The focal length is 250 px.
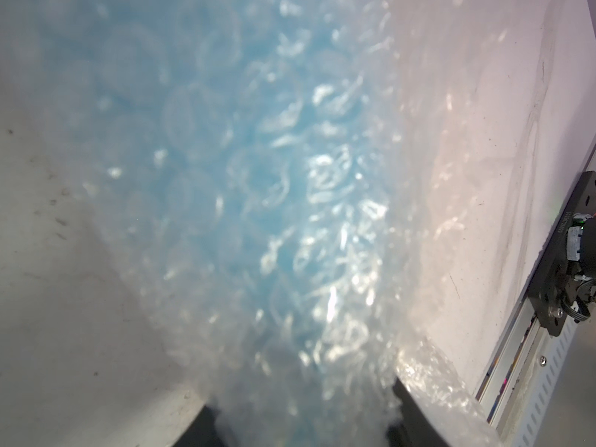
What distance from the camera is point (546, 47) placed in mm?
247

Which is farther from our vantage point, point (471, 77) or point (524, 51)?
point (524, 51)

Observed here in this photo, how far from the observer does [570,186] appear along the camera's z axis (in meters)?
0.279

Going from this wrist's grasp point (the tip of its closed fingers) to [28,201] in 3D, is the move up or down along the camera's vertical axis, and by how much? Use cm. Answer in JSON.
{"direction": "up", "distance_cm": 5.6}

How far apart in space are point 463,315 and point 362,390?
0.170 m

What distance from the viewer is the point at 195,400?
0.373 ft

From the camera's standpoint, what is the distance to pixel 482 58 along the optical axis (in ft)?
0.652

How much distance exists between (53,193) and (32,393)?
6.5cm

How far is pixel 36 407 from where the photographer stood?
9.3 centimetres

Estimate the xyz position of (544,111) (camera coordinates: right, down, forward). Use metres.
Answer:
(0.263, -0.112, 0.246)

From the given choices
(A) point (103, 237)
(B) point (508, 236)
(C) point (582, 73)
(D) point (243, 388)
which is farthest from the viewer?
(C) point (582, 73)

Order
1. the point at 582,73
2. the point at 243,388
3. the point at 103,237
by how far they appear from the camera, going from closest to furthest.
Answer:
the point at 243,388, the point at 103,237, the point at 582,73

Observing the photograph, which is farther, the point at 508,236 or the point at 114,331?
the point at 508,236

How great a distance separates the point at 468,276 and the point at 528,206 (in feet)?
0.378

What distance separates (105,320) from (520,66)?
0.360 meters

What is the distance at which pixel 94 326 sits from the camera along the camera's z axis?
99 mm

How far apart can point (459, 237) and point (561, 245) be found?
6.89 inches

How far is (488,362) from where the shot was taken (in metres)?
0.207

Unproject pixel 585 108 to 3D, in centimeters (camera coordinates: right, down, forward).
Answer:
(37.3, -14.0, 29.5)

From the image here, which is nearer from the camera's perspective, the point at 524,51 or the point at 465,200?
the point at 465,200

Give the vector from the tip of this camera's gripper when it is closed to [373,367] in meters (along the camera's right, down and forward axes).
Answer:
(0.017, -0.006, -0.016)

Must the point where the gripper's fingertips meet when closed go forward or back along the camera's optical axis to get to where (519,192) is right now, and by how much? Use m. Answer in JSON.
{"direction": "forward", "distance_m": 0.131}

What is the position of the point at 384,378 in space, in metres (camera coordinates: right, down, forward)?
(0.026, 0.044, 0.074)

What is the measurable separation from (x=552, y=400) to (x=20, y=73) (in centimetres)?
47.2

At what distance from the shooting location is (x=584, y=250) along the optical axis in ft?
0.811

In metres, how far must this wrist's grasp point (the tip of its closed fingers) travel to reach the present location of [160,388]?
0.066

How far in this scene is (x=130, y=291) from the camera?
0.338 ft
